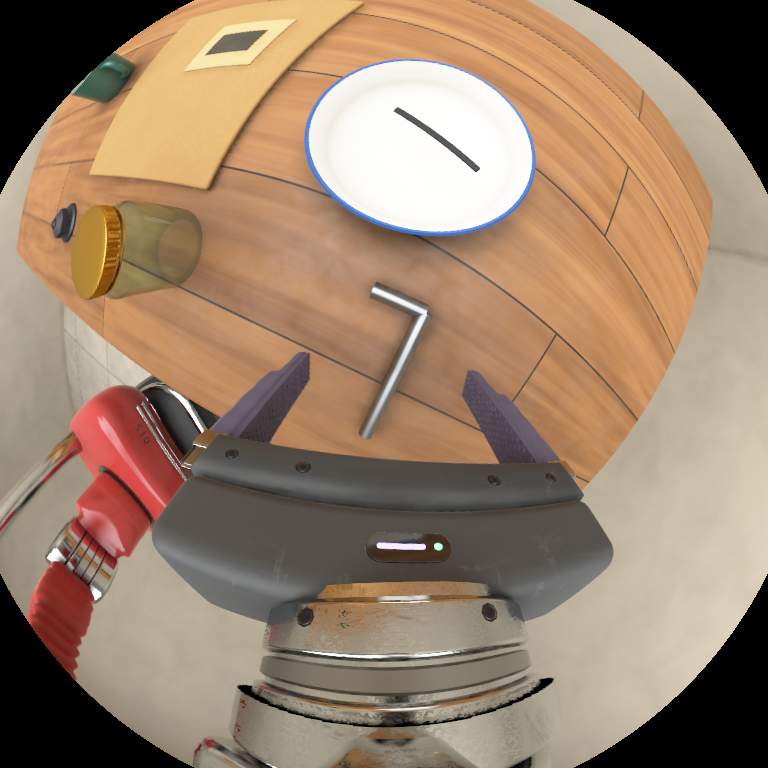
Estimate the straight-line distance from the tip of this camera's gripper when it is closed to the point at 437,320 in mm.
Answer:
73

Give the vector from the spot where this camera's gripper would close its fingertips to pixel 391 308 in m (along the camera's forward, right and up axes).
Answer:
(0.019, 0.003, 0.061)

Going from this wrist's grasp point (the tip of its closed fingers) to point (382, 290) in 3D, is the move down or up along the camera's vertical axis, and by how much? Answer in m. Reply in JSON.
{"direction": "up", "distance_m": 0.071}

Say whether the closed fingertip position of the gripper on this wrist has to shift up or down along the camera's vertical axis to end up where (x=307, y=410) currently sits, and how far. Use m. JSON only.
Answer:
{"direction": "down", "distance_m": 0.036}

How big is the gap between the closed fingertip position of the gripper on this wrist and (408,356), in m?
0.03

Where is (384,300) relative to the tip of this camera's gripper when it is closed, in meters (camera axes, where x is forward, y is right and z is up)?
(0.002, -0.003, 0.063)

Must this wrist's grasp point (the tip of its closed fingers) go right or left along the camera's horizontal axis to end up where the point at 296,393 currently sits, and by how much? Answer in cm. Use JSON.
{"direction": "left", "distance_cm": 6.5}

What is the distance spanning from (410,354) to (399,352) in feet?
0.03

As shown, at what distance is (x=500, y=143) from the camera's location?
0.14m

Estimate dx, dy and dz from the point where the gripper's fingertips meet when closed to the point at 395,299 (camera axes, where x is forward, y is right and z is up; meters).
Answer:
(0.000, 0.006, 0.063)

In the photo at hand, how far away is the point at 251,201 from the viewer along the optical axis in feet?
0.59

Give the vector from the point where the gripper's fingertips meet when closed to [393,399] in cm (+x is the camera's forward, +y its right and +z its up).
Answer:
(5.6, 0.6, -2.4)

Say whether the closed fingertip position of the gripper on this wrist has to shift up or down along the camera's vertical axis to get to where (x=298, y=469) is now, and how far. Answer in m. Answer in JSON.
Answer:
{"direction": "down", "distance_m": 0.032}

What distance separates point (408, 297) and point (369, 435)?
14.3cm

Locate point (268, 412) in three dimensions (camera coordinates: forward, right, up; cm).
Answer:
(12.5, -6.0, -1.5)

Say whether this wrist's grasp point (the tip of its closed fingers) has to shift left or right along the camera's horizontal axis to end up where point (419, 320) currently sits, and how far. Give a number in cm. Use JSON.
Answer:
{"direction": "right", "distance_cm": 2.7}

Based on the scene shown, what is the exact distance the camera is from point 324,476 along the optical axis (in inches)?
2.68

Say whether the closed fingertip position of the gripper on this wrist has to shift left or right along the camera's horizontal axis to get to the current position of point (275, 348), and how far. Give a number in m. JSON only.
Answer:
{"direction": "left", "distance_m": 0.112}

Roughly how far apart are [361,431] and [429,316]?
0.13m

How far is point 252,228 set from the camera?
0.19 metres
